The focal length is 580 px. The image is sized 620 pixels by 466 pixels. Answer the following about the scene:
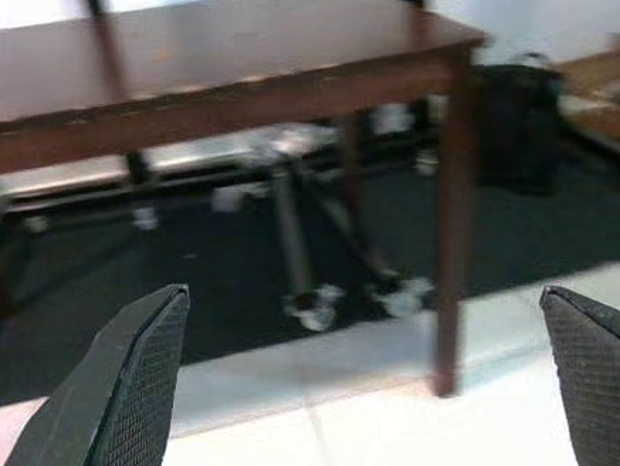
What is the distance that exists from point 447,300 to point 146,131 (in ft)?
1.714

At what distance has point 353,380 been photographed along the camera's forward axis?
43.35 inches

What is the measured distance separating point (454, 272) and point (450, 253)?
0.036m

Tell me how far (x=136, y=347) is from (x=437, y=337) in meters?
0.926

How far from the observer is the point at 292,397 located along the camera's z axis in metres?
1.080

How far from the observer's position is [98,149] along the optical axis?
27.16 inches

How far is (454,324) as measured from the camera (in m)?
0.947

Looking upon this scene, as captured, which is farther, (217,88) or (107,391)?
(217,88)

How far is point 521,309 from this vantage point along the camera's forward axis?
122.7 cm

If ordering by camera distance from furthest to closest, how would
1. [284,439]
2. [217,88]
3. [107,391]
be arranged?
1. [284,439]
2. [217,88]
3. [107,391]

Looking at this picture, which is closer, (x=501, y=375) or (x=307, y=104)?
(x=307, y=104)

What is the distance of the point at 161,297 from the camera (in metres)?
0.105

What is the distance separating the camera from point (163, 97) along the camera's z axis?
0.671 metres

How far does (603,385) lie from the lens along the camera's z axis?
9.3 centimetres

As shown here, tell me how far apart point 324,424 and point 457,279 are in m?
0.354

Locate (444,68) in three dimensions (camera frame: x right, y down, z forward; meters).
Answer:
(0.172, -0.211, 0.742)

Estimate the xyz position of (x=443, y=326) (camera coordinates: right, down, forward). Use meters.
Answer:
(0.217, 0.150, 0.950)

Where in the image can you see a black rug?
(274, 252)
